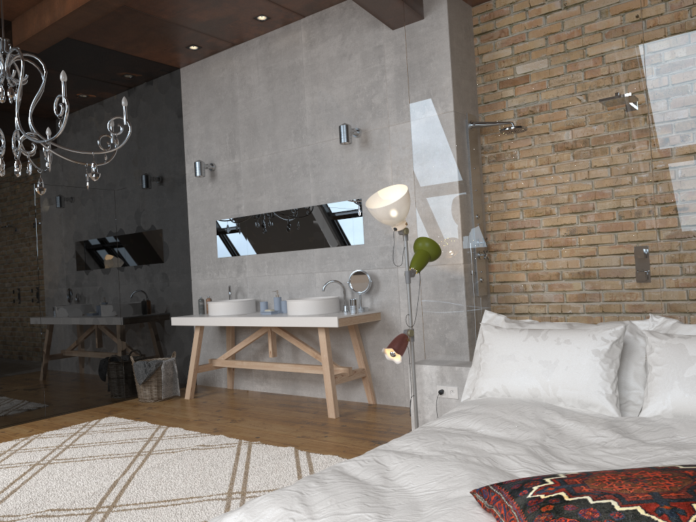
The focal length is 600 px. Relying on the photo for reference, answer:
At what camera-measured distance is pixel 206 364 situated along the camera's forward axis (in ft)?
18.7

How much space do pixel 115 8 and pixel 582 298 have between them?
383cm

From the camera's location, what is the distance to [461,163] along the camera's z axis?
373 centimetres

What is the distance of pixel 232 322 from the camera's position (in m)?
5.14

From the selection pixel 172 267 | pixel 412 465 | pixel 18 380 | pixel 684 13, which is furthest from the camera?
pixel 172 267

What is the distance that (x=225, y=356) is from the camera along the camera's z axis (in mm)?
5648

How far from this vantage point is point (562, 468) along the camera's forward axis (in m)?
2.07

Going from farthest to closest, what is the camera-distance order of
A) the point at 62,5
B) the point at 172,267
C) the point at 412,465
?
the point at 172,267 → the point at 62,5 → the point at 412,465

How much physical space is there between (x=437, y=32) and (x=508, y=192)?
1135 mm

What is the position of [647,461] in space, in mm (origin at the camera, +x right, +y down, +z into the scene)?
(1006, 675, 2026)

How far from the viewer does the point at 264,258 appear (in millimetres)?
5703

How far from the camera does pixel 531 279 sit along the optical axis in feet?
11.4

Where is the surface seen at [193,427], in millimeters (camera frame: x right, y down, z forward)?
(-1156, 1243, 4507)

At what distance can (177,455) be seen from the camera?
3725 millimetres

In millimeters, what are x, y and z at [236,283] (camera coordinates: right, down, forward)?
(-1103, 218, 5946)

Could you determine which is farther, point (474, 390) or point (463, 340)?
point (463, 340)

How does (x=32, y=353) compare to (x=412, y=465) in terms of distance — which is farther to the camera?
(x=32, y=353)

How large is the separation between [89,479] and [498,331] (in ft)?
7.89

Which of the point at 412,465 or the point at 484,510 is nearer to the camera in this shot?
the point at 484,510

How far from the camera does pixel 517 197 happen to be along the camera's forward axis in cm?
351

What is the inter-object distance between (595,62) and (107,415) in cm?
451

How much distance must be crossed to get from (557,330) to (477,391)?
0.49 meters

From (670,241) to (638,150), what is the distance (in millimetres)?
495
